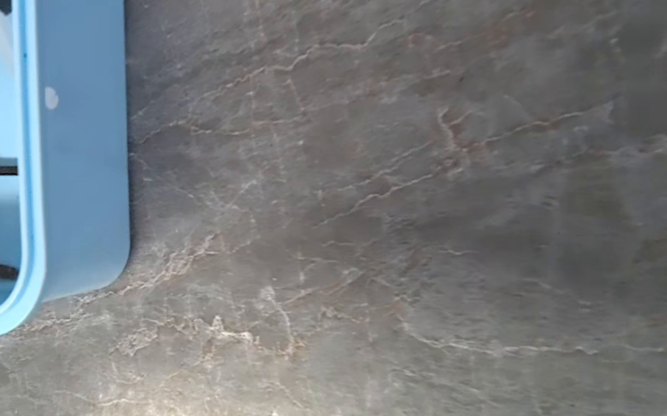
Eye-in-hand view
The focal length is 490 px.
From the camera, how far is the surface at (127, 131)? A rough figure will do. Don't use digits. two hundred six millimetres
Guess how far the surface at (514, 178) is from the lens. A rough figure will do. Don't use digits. one hundred ninety-two millimetres
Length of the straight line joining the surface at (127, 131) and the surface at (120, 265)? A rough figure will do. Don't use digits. fifty-six millimetres
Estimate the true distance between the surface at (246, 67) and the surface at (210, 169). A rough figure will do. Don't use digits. forty millimetres
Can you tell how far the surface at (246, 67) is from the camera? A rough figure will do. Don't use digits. two hundred three millimetres
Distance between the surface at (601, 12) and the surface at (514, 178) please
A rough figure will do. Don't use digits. fifty-three millimetres
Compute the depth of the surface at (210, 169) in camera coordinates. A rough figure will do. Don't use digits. two hundred two millimetres
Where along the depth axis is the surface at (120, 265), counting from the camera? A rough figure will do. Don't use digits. one hundred ninety-three millimetres
